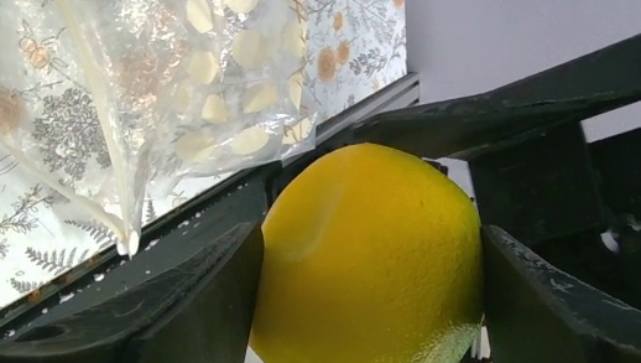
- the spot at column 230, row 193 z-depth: 50.9 centimetres
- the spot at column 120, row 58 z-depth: 29.2 centimetres
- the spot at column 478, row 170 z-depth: 21.1 centimetres
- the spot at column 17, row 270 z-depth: 35.0 centimetres
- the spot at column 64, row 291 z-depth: 38.2 centimetres
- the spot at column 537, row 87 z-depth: 17.0 centimetres
